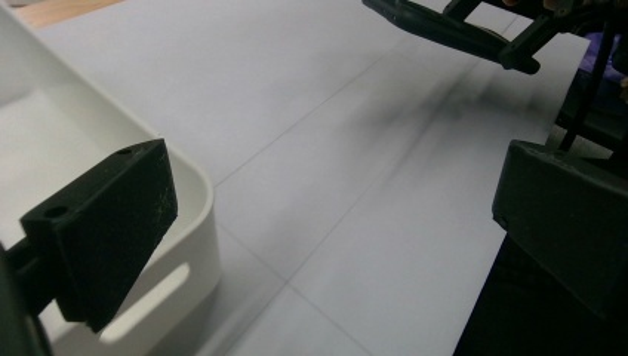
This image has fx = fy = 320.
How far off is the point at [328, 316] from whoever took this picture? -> approx. 20.6 cm
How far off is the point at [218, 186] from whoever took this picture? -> approx. 25.5 cm
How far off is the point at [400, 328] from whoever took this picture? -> approx. 20.6 cm
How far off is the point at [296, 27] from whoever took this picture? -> approx. 41.4 cm
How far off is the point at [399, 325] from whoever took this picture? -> approx. 20.7 cm
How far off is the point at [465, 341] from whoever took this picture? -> approx. 22.0 cm
